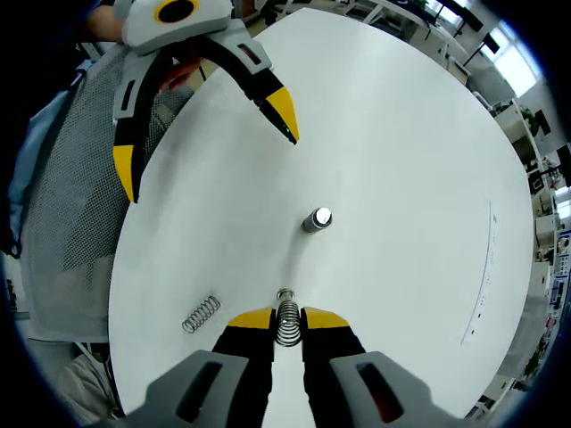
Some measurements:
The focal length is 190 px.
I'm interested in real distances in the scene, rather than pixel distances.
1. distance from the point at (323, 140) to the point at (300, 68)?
15.1cm
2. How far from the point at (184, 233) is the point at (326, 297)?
16.8cm
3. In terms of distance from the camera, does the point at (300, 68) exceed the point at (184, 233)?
Yes
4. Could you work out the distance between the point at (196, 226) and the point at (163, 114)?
20.3cm
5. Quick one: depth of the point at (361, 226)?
19.5cm
